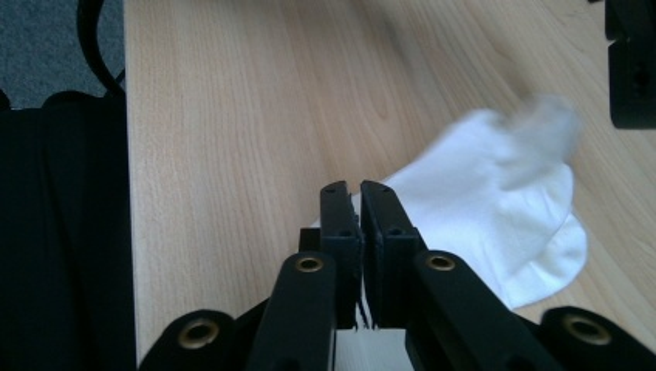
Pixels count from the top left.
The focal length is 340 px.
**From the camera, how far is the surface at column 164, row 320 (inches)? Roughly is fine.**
5 inches

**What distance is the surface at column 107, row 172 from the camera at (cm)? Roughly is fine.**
17 centimeters

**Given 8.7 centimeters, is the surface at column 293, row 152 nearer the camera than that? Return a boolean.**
false

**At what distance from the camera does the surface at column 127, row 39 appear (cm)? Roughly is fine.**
16 centimeters

